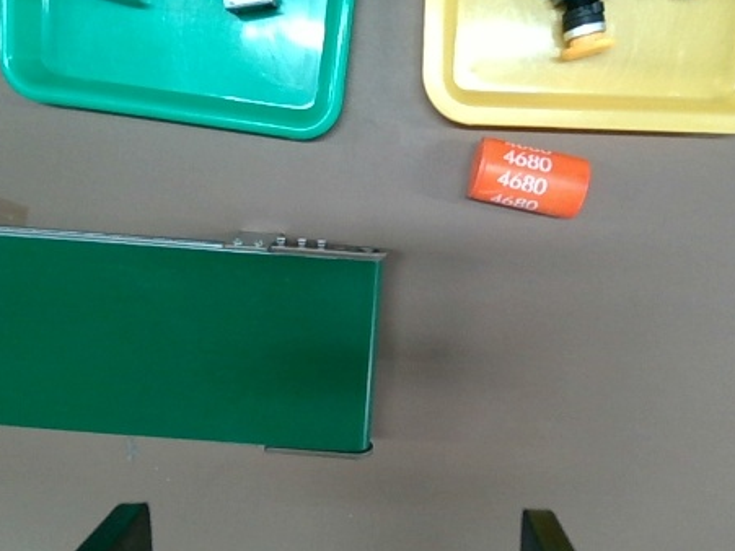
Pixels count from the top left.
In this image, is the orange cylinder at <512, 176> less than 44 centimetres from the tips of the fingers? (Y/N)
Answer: Y.
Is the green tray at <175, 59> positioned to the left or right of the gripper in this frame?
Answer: I'm going with left.
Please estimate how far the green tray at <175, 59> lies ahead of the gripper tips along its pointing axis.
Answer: 34.0 centimetres along the approach axis.
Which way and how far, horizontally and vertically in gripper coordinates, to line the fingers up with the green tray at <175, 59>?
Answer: It's 14.5 centimetres left and 20.0 centimetres up in the gripper's frame.
